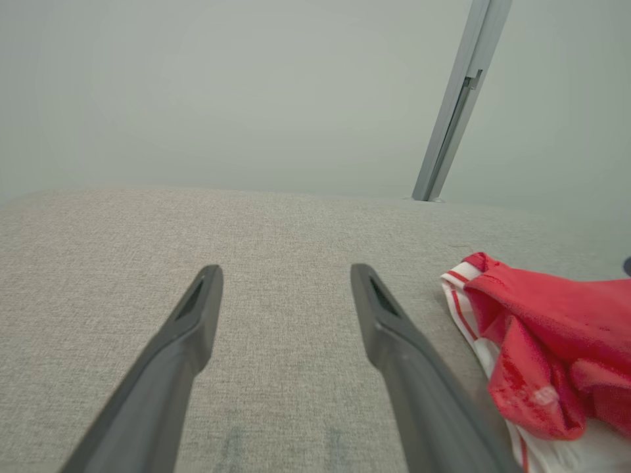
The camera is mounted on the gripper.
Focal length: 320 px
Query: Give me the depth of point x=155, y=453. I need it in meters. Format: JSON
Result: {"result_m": 0.054}
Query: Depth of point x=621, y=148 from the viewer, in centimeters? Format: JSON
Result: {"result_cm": 72.2}
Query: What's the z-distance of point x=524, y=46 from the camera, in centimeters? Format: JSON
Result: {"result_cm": 60.9}
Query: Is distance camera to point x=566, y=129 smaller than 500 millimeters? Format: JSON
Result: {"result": false}
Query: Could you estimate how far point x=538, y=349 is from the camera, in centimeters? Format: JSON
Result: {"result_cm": 16.3}
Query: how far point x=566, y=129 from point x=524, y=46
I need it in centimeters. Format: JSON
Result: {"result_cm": 20.6}
